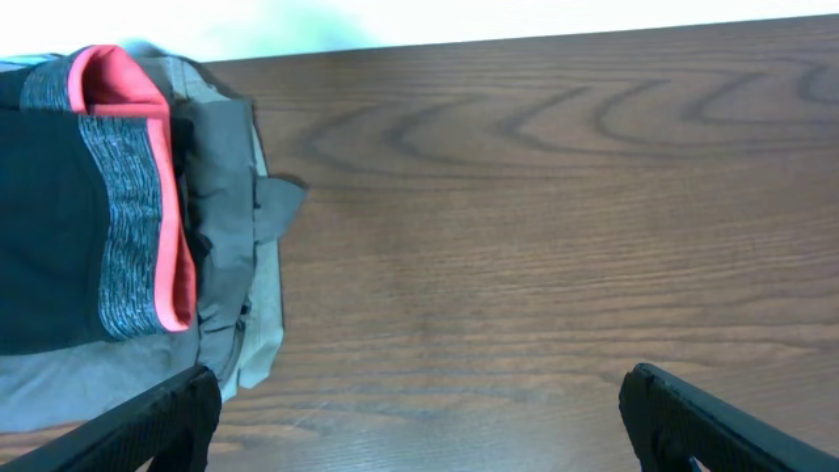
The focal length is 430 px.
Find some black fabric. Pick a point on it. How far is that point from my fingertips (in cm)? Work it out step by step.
Where the fingertips would meet: pixel (419, 387), depth ~ 9.5 cm
Black fabric: pixel (54, 197), depth ~ 27.2 cm
Ahead = object depth - fingertip depth = 27.2 - 9.5 = 17.7 cm
Right of the fingertips ~ -23.8 cm
Down from the fingertips ~ -5.9 cm
Straight-line distance = sqrt(ahead**2 + right**2 + down**2) = sqrt(17.7**2 + (-23.8)**2 + (-5.9)**2) = 30.2 cm
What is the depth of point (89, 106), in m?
0.289
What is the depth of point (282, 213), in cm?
35.7
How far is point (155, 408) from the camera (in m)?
0.073
